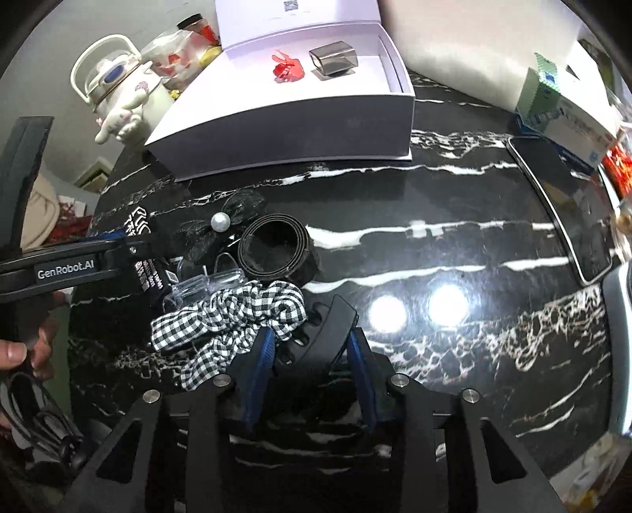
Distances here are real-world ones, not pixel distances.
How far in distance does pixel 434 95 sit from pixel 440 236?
0.179m

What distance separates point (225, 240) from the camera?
140 millimetres

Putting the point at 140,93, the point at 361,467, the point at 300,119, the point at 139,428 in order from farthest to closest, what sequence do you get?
the point at 140,93 > the point at 300,119 > the point at 361,467 > the point at 139,428

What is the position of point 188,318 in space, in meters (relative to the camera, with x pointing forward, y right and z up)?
(0.123, -0.069, -0.027)

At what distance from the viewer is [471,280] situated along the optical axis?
0.409ft

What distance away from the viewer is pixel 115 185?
265mm

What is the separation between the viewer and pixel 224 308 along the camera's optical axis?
0.387 ft

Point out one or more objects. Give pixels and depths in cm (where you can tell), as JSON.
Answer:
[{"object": "grey case", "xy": [334, 59]}, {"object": "clear plastic clip", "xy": [205, 286]}, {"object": "open white box", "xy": [284, 103], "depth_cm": 12.9}, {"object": "green-white carton", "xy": [553, 99]}, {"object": "pearl", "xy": [225, 221], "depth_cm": 13.4}, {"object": "dark tablet", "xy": [561, 205]}]

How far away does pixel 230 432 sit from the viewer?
0.205 ft

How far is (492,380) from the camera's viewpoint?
10.2 centimetres

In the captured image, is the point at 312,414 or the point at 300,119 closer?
the point at 312,414

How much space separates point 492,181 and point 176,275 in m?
0.256

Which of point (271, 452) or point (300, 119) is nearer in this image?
point (271, 452)

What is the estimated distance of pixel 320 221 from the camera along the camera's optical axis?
0.160 m

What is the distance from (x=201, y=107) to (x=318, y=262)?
241 millimetres

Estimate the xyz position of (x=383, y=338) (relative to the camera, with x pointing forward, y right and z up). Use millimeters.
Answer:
(127, 40, -38)

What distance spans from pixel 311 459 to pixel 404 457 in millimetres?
96

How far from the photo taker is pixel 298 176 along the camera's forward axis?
0.178 metres
